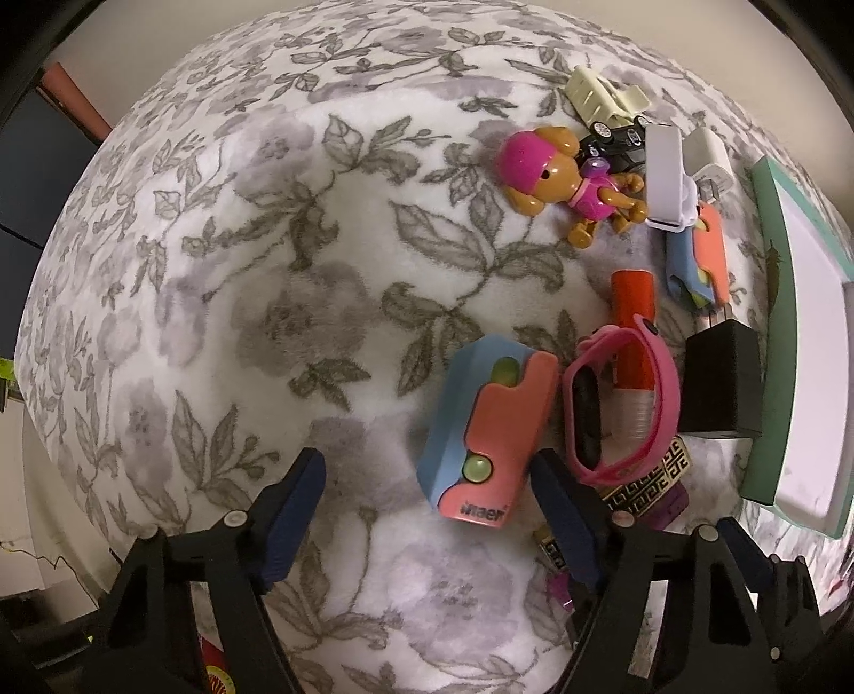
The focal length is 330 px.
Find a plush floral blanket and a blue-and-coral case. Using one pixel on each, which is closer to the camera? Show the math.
Plush floral blanket: pixel (299, 298), depth ≈ 14.8 cm
Blue-and-coral case: pixel (489, 421), depth ≈ 11.4 cm
Compare the depths: 11.4 < 14.8
Answer: blue-and-coral case
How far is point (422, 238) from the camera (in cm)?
14.8
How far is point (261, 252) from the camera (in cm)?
15.4
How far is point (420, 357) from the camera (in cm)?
14.0
